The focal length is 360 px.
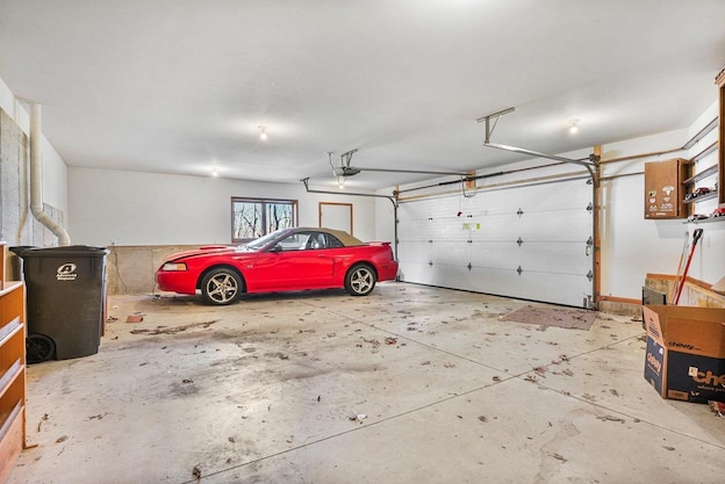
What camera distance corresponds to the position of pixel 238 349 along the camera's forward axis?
134 inches

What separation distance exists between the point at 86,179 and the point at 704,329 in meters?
8.88

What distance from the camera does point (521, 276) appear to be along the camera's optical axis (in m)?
6.43

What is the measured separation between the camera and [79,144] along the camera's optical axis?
5226mm

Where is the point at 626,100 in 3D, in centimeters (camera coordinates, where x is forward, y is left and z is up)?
(364, -265, 142)

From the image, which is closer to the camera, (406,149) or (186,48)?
(186,48)

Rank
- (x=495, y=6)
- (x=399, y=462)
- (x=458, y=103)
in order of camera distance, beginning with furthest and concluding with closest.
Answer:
1. (x=458, y=103)
2. (x=495, y=6)
3. (x=399, y=462)

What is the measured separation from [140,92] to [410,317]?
12.9 ft

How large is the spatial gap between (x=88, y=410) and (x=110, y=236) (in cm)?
593

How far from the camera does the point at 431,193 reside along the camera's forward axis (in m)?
8.34

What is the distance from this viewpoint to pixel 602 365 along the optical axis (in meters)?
3.05

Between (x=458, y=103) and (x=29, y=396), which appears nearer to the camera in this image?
(x=29, y=396)

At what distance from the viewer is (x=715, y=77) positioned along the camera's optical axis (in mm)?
3092

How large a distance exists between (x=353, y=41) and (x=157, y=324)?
3.97 meters

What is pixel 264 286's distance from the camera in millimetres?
5889

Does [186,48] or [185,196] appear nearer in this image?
[186,48]

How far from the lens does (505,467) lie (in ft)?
5.48

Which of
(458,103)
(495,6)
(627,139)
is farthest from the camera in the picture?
(627,139)

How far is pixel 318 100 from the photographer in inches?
143

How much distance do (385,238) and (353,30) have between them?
765cm

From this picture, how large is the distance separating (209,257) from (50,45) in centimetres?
341

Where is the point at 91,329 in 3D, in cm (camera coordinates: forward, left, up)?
(322, 244, -78)

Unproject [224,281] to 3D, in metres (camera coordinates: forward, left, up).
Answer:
(5.64, 2.16, -0.62)
